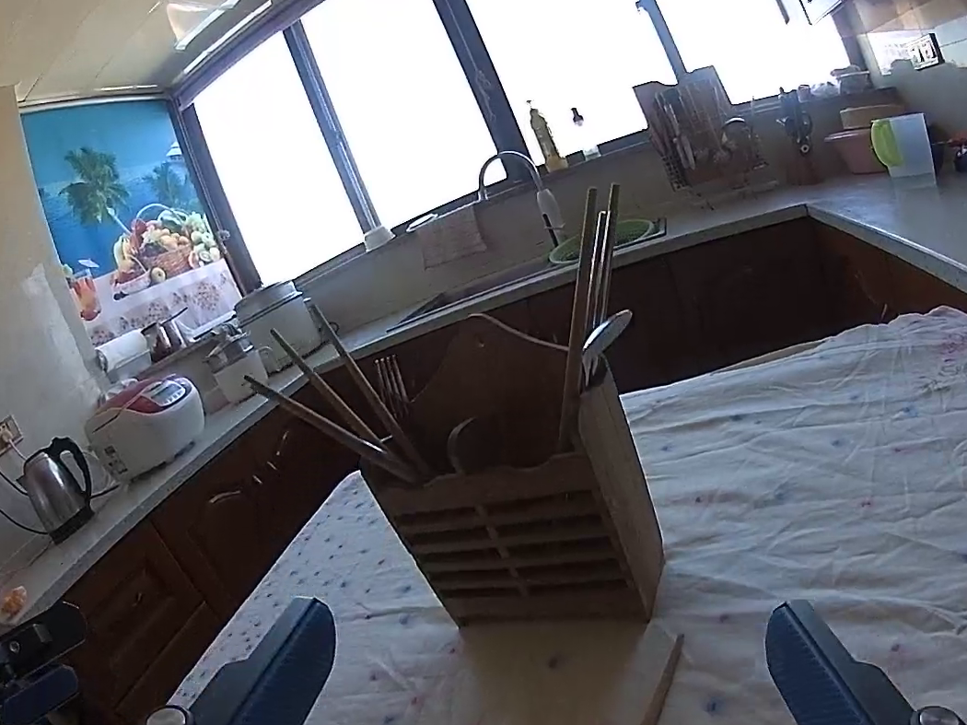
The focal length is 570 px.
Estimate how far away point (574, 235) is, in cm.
172.0
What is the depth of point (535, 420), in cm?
34.1
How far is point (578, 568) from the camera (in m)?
0.319
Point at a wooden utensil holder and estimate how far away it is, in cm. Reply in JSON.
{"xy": [562, 537], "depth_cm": 30.9}
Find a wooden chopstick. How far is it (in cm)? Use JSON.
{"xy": [373, 450], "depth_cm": 31.5}
